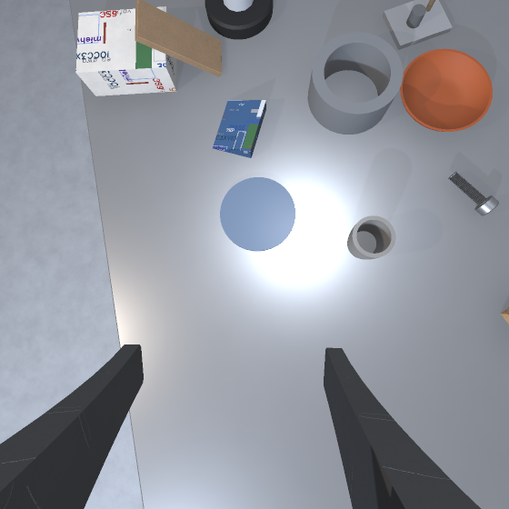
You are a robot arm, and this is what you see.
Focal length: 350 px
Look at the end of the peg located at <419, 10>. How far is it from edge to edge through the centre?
0.7in.
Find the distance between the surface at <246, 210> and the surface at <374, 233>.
6.1in.
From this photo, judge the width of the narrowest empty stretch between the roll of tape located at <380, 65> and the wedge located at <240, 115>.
2.2in.
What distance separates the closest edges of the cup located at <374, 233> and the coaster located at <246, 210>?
2.6in.
